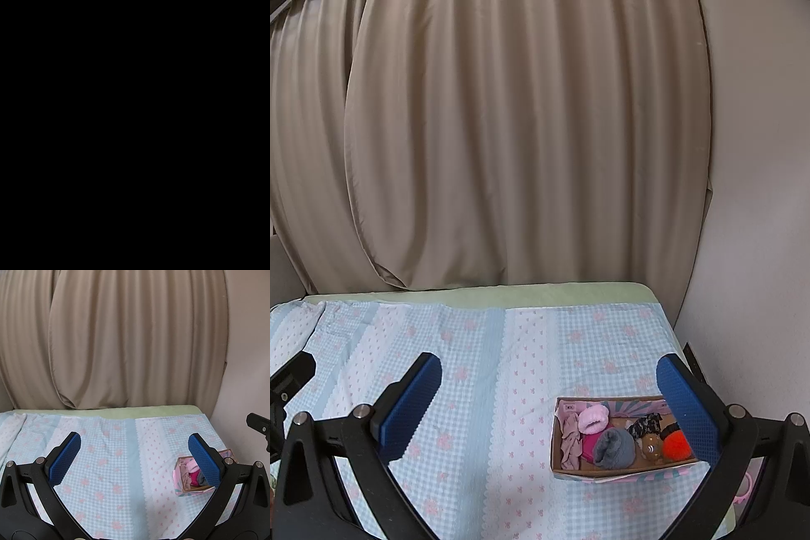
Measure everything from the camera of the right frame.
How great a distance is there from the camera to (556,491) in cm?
38.5

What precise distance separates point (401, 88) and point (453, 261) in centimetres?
69.1

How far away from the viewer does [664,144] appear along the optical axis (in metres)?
0.698

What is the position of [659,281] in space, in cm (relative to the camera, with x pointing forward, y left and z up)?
(94.6, -47.6, -4.2)

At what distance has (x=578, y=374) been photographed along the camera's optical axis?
0.645 meters

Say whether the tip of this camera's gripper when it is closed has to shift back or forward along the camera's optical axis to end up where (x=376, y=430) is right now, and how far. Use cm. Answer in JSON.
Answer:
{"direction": "back", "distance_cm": 7.0}

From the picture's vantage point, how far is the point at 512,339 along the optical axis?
769mm

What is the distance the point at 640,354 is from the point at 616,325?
13.7 centimetres

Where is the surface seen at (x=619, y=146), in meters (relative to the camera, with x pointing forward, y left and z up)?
(0.756, -0.258, 0.415)

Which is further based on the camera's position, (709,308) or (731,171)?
(709,308)

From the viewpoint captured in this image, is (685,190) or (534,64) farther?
(685,190)

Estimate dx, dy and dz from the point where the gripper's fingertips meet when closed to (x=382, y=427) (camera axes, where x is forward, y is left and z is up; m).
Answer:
(-0.069, 0.055, -0.005)

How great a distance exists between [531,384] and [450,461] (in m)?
0.297

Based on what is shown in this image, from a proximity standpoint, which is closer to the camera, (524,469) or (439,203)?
(524,469)

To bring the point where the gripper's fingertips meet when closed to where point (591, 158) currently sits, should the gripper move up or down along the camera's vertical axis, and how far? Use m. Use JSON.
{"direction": "up", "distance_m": 0.424}

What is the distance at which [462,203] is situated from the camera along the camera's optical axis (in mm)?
859

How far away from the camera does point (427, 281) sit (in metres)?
1.015

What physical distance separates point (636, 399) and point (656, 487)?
0.221m

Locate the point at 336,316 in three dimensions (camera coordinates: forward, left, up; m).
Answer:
(0.887, 0.931, -0.197)

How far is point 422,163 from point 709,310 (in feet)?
3.699

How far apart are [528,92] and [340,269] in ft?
3.564

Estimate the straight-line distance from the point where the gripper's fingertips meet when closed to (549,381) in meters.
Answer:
0.569

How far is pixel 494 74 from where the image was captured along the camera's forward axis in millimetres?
644

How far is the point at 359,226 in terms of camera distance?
2.645 ft

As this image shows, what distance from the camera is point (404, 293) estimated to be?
1.008 meters

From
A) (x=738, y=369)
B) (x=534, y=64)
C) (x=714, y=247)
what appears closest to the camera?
(x=738, y=369)

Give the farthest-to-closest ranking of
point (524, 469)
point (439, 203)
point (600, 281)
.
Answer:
point (600, 281) → point (439, 203) → point (524, 469)
